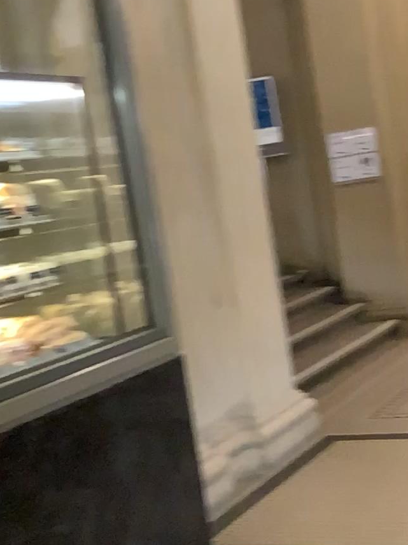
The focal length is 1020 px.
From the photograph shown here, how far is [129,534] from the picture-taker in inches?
123

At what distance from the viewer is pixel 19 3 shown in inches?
165

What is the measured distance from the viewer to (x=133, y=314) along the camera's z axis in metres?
3.73

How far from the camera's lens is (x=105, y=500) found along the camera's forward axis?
9.89 feet

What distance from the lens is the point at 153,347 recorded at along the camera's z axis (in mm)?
3328

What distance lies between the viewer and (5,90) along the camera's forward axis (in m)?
2.99

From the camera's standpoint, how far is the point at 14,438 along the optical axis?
2692 mm

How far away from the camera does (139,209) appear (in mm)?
3457

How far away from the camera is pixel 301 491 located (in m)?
4.66
